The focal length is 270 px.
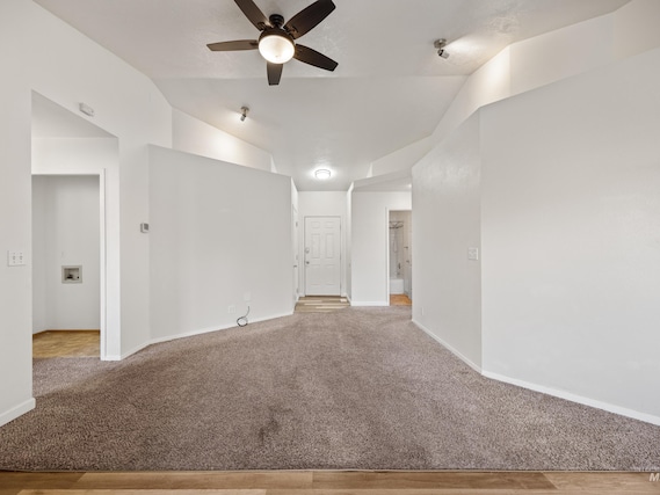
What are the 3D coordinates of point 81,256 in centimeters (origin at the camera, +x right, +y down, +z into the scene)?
(-356, 13, 379)

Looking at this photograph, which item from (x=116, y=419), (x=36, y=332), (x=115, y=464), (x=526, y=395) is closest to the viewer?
(x=115, y=464)

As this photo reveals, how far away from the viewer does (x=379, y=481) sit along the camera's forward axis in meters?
1.37

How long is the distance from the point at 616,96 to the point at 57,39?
170 inches

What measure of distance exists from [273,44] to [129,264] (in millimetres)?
2646

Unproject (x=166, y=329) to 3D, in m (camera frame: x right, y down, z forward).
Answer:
(-2.09, 1.05, 3.41)

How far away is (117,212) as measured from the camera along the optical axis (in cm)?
281

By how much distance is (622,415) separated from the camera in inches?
77.8

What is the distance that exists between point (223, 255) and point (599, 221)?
402 centimetres

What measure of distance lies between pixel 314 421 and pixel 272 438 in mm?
302

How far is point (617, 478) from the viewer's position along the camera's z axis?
1453 mm

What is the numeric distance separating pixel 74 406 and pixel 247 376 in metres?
1.25

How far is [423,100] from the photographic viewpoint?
3789mm

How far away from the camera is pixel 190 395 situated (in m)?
2.12

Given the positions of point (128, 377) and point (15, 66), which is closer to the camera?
point (15, 66)

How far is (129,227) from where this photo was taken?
2950mm

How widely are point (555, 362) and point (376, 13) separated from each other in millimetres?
3132

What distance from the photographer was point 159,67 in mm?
2918

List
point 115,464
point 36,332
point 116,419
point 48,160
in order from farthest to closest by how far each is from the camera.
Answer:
point 36,332 → point 48,160 → point 116,419 → point 115,464

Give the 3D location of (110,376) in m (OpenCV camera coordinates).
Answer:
(-2.03, 1.19, 2.45)

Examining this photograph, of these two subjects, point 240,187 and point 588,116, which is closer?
point 588,116

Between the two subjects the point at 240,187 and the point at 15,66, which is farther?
the point at 240,187

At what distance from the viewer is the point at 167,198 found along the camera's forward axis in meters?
3.41
